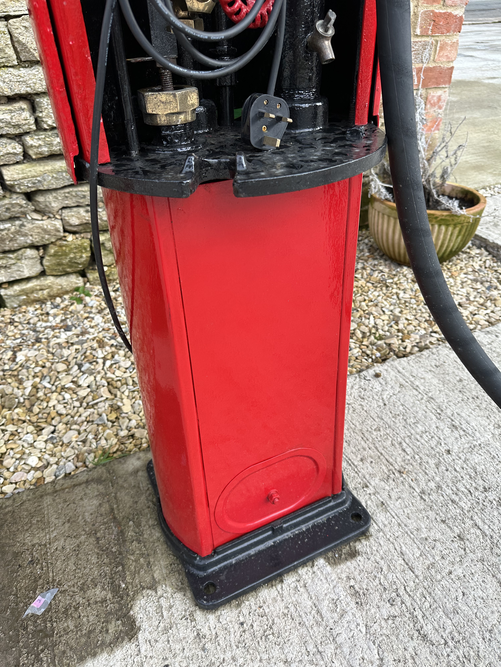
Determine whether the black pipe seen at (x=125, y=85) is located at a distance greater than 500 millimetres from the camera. yes
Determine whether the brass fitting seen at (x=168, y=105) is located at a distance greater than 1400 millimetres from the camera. no
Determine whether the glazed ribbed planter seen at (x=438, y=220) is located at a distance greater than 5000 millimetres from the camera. no
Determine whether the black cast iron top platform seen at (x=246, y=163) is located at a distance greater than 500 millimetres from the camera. yes
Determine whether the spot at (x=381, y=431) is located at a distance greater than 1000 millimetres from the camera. yes
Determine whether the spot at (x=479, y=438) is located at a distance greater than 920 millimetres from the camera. yes
